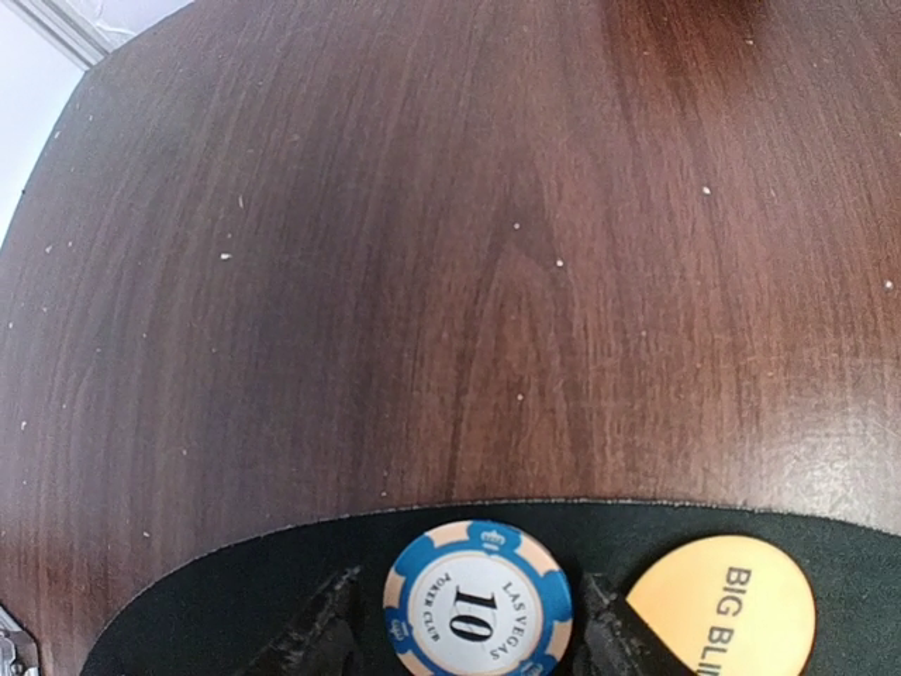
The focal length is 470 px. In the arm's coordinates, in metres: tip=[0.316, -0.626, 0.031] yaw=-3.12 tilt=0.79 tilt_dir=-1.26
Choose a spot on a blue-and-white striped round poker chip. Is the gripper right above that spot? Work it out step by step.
Blue-and-white striped round poker chip: pixel (476, 595)
Going straight down, the gripper lands at: (468, 597)
Gap right in the image: about 0.003 m
Gap up in the image: about 0.002 m
Image right, in the arm's axes = (cos(yaw), sin(yaw)) = (cos(-3.12), sin(-3.12)) = (-1.000, -0.022)
Image up, in the arm's axes = (-sin(yaw), cos(yaw)) = (0.022, -1.000)
Move = gap right * image right + gap up * image up = 0.003 * (-1.000, -0.022) + 0.002 * (0.022, -1.000) = (-0.003, -0.002) m
Goal = tip + move = (0.316, -0.626) + (-0.003, -0.002) = (0.313, -0.628) m
Length of the move = sqrt((-0.003)^2 + (-0.002)^2) = 0.004 m
Lined up (within 0.02 m)? 0.004 < 0.02, so yes
